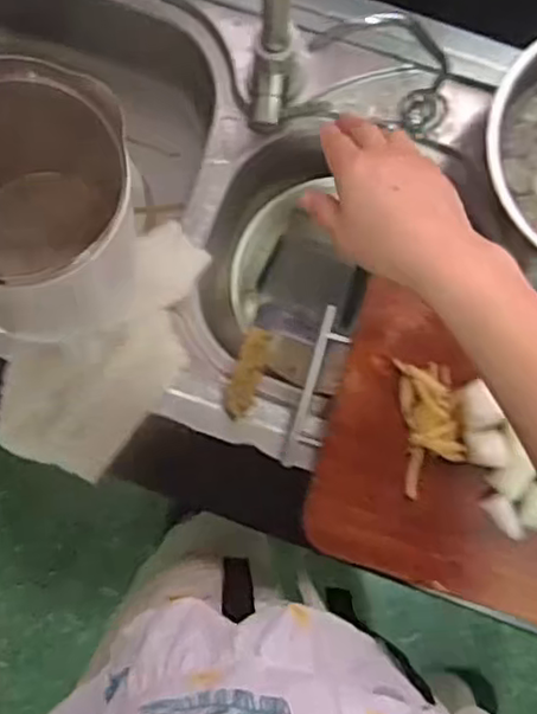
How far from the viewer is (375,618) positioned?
146.0cm

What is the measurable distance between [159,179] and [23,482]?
0.773 m

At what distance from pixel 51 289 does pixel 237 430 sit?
0.684ft

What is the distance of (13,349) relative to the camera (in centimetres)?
66.7

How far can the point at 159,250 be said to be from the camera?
2.284 ft

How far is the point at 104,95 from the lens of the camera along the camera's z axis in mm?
429

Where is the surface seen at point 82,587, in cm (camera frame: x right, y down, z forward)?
(-34.7, 42.0, 142.3)

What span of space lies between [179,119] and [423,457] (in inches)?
18.73

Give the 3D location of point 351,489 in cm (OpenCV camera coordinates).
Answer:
(6.9, 11.1, 67.2)

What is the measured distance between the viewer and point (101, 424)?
0.689 meters

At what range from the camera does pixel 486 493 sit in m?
0.672

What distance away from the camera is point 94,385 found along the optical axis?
0.685m

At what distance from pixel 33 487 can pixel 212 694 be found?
1180mm

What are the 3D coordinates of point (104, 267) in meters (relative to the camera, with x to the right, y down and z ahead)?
(-0.148, -0.083, 0.674)

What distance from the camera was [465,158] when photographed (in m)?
0.750

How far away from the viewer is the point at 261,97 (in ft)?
2.207
